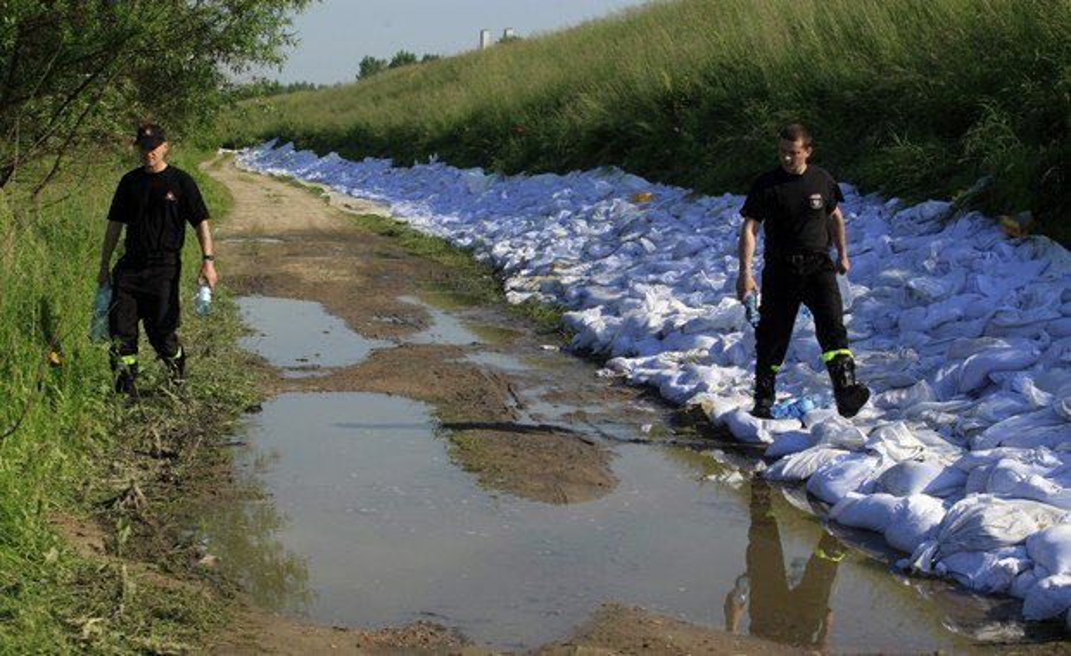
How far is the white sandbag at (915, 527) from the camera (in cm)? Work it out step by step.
Opposite edges: (929, 495), (899, 550)
True span ≈ 26.9 cm
Apparent span = √((929 - 899)² + (550 - 495)²) = 63 px
Focal length ≈ 1280 px
Distance from the camera = focal length × true span / apparent span = 1280 × 26.9 / 63 = 546.5 cm
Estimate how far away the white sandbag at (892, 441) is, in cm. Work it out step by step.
Opposite edges: (864, 446), (926, 446)
True span ≈ 31.2 cm
Apparent span = 926 - 864 = 62 px
Distance from the camera = focal length × true span / apparent span = 1280 × 31.2 / 62 = 644.1 cm
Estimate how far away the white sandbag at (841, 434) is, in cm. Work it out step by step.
Opposite edges: (808, 428), (867, 436)
True span ≈ 31.3 cm
Apparent span = √((867 - 808)² + (436 - 428)²) = 60 px
Distance from the camera = focal length × true span / apparent span = 1280 × 31.3 / 60 = 667.7 cm
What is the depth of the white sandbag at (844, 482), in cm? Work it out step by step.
Opposite edges: (808, 491), (879, 459)
True span ≈ 37.9 cm
Apparent span = √((879 - 808)² + (491 - 459)²) = 78 px
Distance from the camera = focal length × true span / apparent span = 1280 × 37.9 / 78 = 621.9 cm
